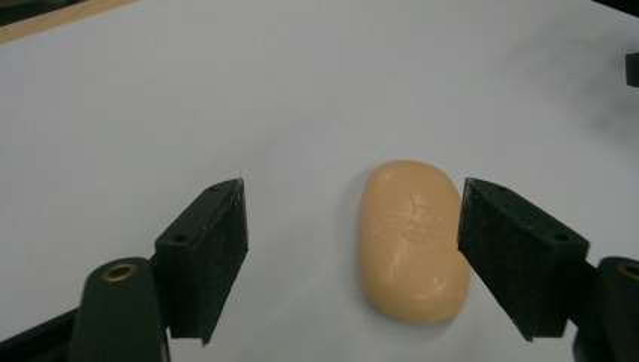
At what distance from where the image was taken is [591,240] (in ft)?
0.63

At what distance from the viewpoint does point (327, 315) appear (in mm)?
165

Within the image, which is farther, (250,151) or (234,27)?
(234,27)

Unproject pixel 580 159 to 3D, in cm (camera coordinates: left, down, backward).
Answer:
(-18.2, -1.5, -22.6)

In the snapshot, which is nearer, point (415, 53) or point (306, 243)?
point (306, 243)

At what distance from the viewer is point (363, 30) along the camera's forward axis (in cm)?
31.0

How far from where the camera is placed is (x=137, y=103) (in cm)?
24.8

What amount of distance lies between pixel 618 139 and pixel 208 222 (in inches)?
11.64

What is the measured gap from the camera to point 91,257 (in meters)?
0.18

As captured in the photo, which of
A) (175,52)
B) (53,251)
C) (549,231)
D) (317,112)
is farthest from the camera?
(175,52)

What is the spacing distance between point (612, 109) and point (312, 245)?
10.32 inches

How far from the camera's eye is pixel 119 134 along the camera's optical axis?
0.755ft

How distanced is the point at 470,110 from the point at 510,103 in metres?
0.04

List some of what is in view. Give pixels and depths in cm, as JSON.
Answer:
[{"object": "soap bar", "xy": [412, 240], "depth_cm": 16.4}]

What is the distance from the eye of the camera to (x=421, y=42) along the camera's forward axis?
0.30 metres

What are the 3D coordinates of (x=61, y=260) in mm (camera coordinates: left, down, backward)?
(142, 43, -178)

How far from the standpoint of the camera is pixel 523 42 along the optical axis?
30.5cm

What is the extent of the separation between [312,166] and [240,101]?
3.29 inches
